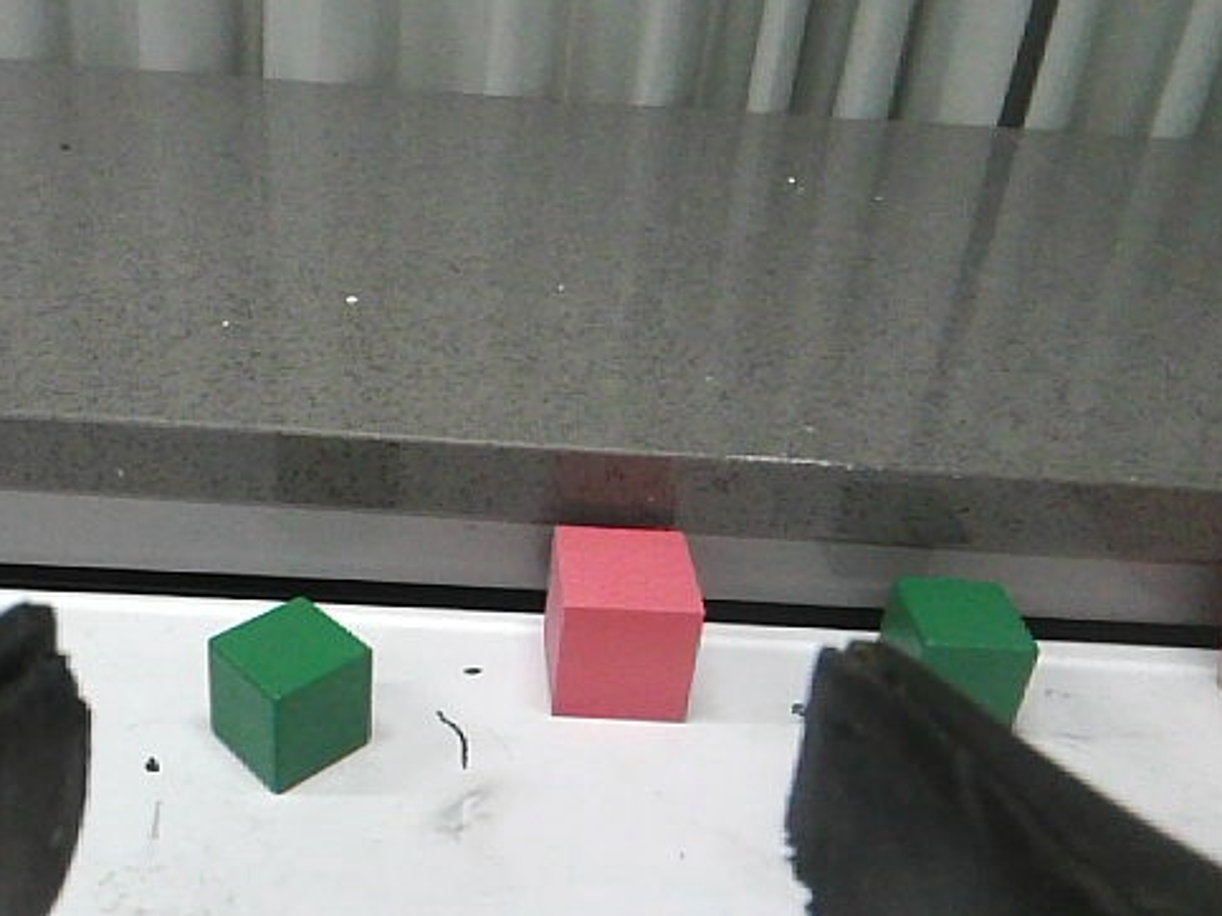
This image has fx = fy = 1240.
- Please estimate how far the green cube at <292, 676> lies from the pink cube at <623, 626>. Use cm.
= 14.0
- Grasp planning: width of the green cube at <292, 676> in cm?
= 7.6
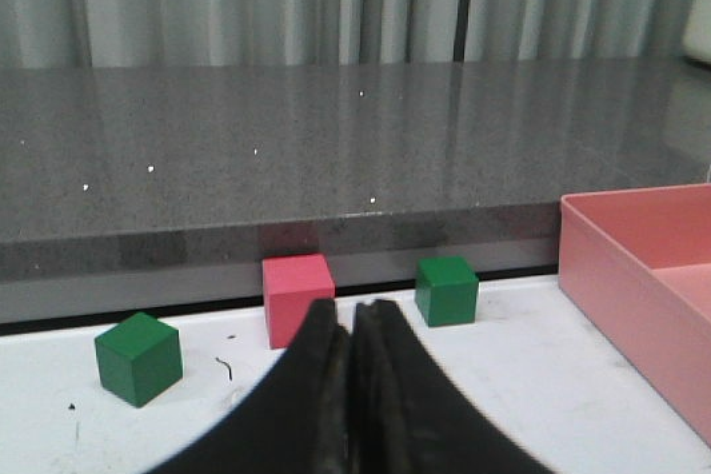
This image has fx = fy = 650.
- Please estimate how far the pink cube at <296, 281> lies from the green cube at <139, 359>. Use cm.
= 15.2
